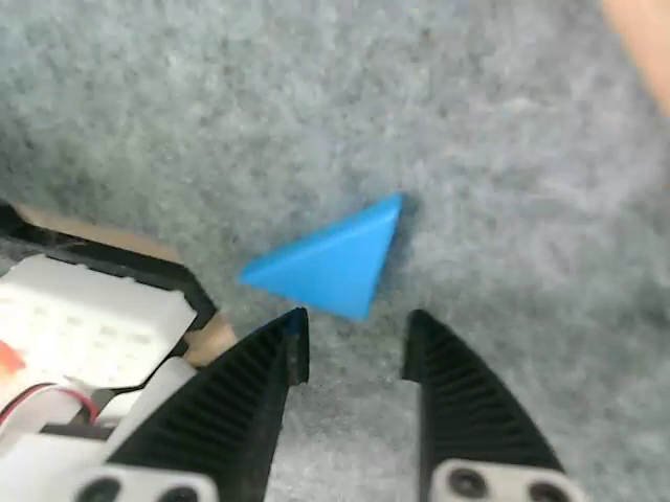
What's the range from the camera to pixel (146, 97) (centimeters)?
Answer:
10.8 cm
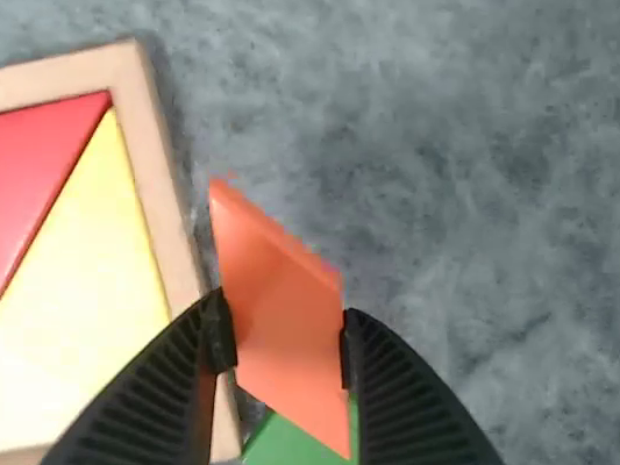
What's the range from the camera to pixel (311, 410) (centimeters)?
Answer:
13.3 cm
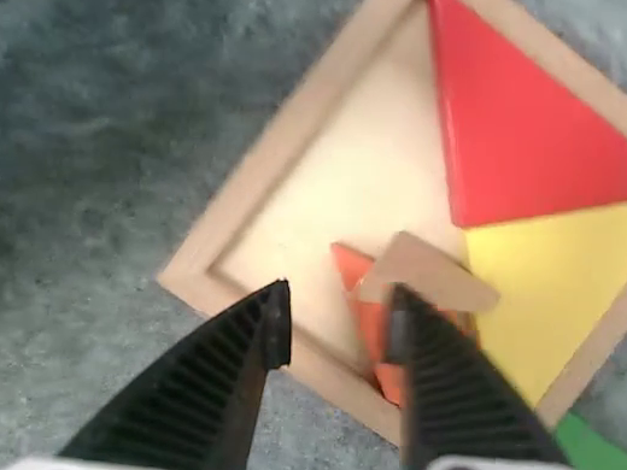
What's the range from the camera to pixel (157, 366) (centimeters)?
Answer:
9.8 cm
